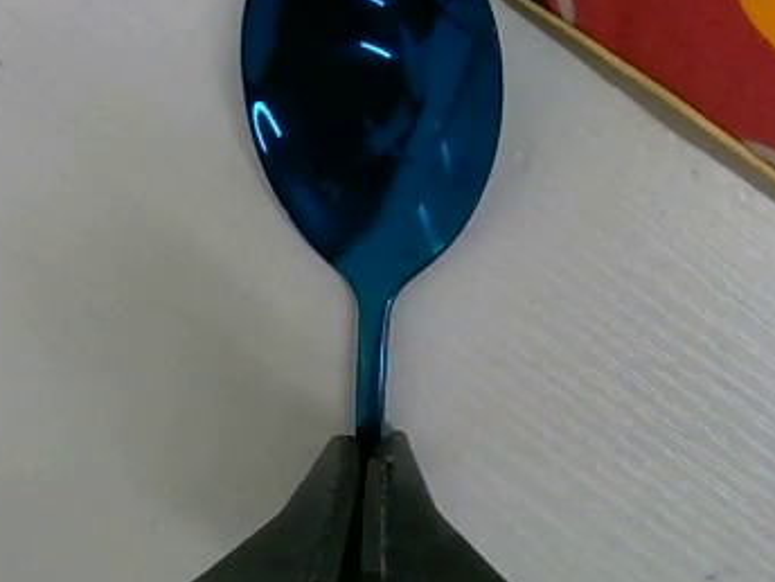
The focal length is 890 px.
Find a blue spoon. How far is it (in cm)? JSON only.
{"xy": [370, 41], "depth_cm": 13.3}
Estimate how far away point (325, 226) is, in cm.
14.0
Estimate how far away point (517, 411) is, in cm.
14.8
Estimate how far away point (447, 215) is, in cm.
13.8
